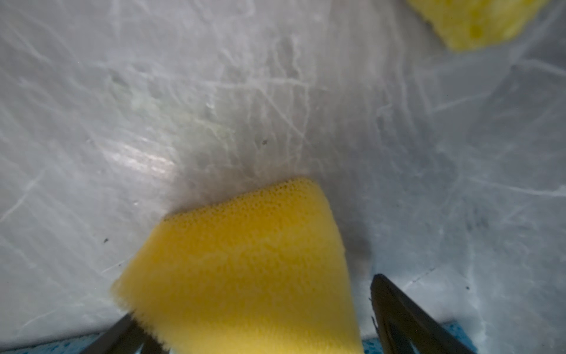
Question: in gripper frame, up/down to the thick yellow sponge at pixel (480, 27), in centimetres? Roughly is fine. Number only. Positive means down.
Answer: -10

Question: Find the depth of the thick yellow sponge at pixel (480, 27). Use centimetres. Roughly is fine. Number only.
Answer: 6

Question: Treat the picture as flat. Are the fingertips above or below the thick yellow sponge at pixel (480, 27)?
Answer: below

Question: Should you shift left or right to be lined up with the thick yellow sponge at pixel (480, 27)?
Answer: right

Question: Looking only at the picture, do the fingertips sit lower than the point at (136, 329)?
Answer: no

